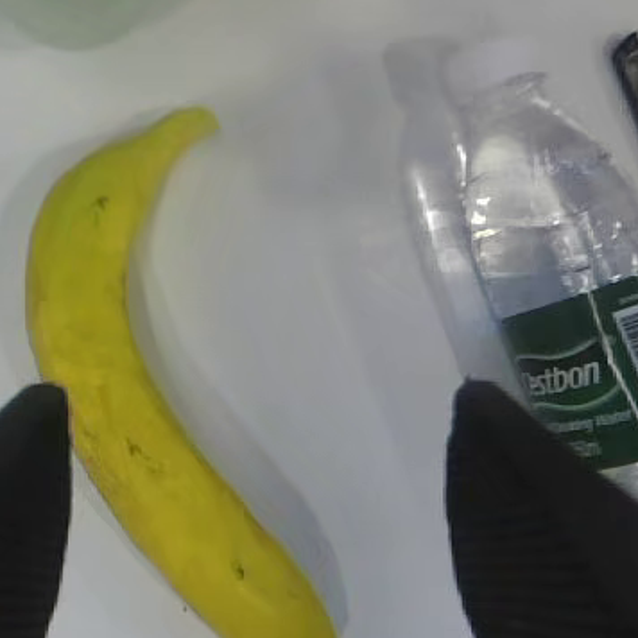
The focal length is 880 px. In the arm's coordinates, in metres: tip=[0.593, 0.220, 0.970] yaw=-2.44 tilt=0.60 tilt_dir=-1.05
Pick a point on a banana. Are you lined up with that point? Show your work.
Banana: pixel (120, 368)
Where the gripper would land, going straight down: (187, 426)
Gap right in the image ≈ -0.022 m
Gap up in the image ≈ 0.017 m
Image right, in the arm's axes = (cos(yaw), sin(yaw)) = (cos(-2.44), sin(-2.44)) = (-0.764, -0.645)
Image up, in the arm's axes = (-sin(yaw), cos(yaw)) = (0.645, -0.764)
Move = gap right × image right + gap up × image up = -0.022 × (-0.764, -0.645) + 0.017 × (0.645, -0.764) = (0.028, 0.001) m
Goal = tip + move = (0.593, 0.220) + (0.028, 0.001) = (0.621, 0.221) m
Length of the move = √(0.028² + 0.001²) = 0.028 m
Lined up (within 0.02 m)? 0.028 ≥ 0.02, so no
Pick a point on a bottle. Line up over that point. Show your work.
Bottle: pixel (586, 334)
Where the gripper would land, going straight down: (187, 426)
Gap right in the image ≈ 0.123 m
Gap up in the image ≈ 0.030 m
Image right, in the arm's axes = (cos(yaw), sin(yaw)) = (cos(-2.44), sin(-2.44)) = (-0.764, -0.645)
Image up, in the arm's axes = (-sin(yaw), cos(yaw)) = (0.645, -0.764)
Move = gap right × image right + gap up × image up = 0.123 × (-0.764, -0.645) + 0.030 × (0.645, -0.764) = (-0.075, -0.102) m
Goal = tip + move = (0.593, 0.220) + (-0.075, -0.102) = (0.518, 0.118) m
Length of the move = √((-0.075)² + (-0.102)²) = 0.127 m
Already lined up (within 0.02 m)? 0.127 ≥ 0.02, so no
